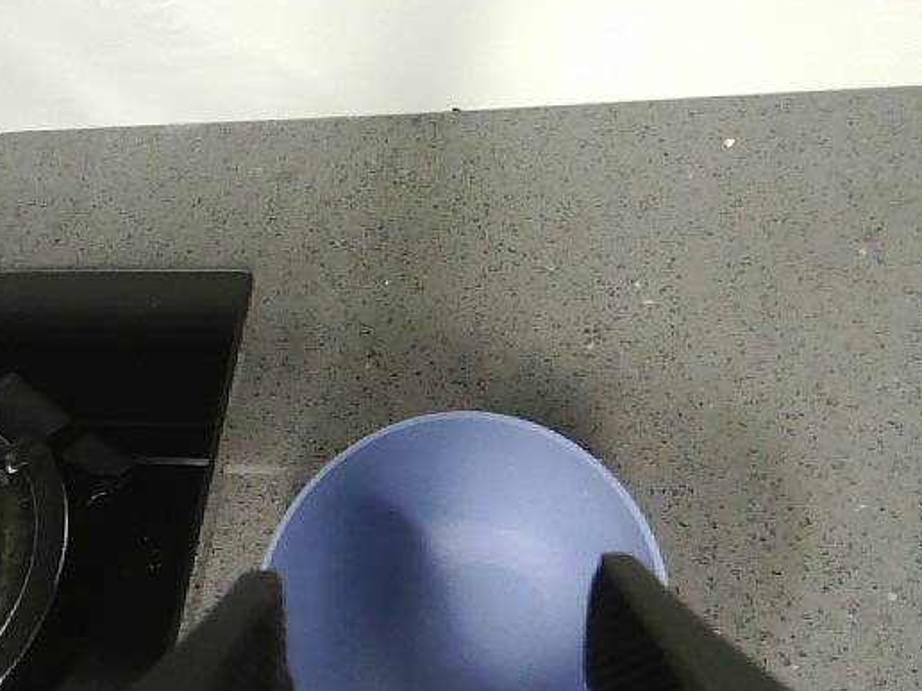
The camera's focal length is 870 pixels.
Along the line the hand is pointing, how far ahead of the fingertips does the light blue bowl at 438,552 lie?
23.1 centimeters
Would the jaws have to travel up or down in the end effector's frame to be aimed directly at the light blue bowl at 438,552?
down
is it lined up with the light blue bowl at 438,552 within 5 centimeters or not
no
